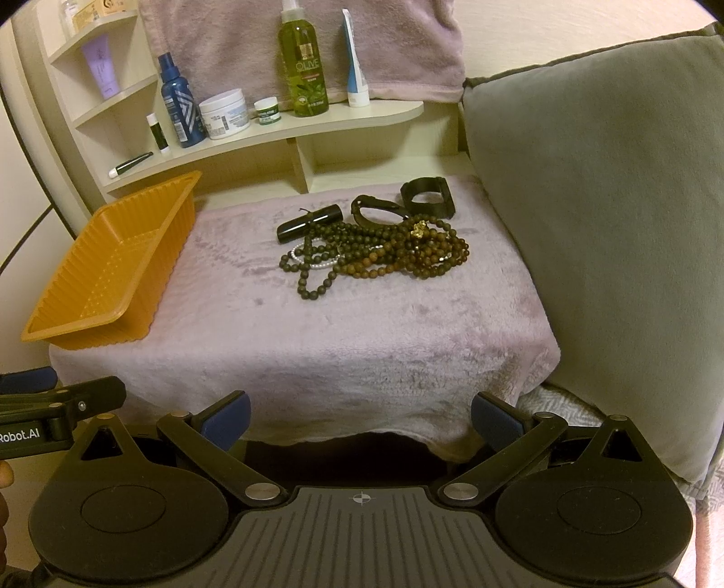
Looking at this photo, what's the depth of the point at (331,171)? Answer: I'd say 0.476 m.
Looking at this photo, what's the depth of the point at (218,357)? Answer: I'd say 0.286 m.
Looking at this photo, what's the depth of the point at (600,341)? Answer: I'd say 0.231 m.
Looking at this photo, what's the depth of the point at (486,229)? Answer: I'd say 0.338 m.
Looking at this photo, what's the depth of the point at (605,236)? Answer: I'd say 0.207 m.
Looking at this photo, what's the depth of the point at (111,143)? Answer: I'd say 0.409 m.
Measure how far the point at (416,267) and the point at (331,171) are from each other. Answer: Close to 0.260 m.
